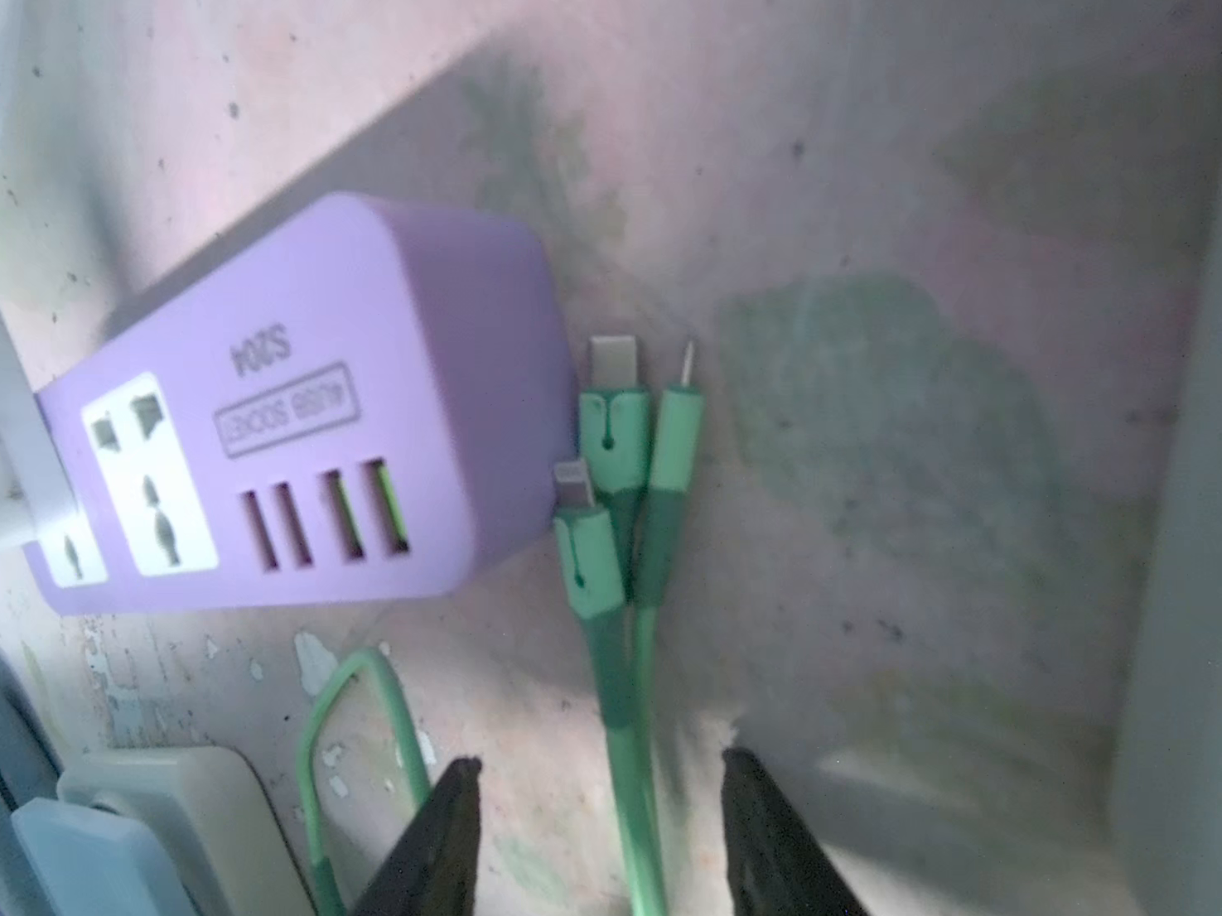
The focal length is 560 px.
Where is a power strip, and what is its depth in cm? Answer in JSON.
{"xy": [312, 438], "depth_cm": 7.6}
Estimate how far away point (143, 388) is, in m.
0.095
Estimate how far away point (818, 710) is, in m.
0.086
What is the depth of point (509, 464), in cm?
7.4
